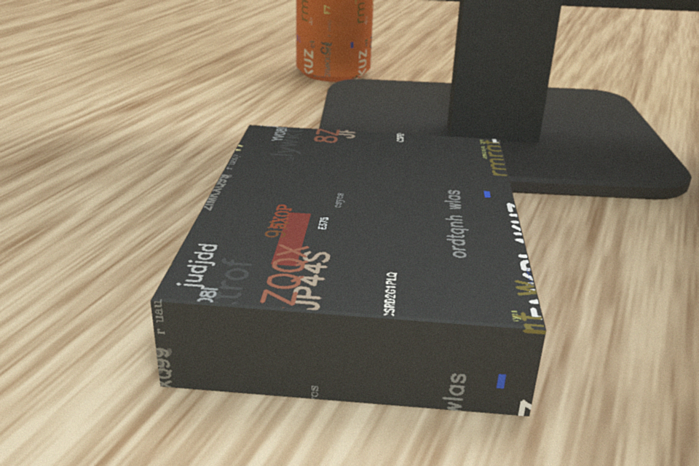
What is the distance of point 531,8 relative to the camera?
1.385 feet

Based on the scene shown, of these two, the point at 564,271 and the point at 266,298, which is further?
the point at 564,271

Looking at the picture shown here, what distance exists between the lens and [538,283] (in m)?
0.34

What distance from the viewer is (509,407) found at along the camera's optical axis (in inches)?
10.24

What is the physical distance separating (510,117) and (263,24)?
1.199 feet

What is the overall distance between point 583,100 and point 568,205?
15.8 cm

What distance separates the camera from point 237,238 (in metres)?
0.29

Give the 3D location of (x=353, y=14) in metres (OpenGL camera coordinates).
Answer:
(0.003, 0.163, -0.558)

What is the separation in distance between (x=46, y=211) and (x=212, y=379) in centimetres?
17.2

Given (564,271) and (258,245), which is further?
(564,271)

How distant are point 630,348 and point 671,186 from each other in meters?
0.15

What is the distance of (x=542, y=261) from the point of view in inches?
14.00

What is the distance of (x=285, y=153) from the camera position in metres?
0.36

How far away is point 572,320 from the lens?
31.4 cm

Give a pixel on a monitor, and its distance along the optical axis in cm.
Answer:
(512, 105), 45.0 cm

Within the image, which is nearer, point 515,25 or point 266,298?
point 266,298

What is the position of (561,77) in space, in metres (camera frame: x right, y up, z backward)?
(0.175, 0.128, -0.615)

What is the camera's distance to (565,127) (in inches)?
19.16
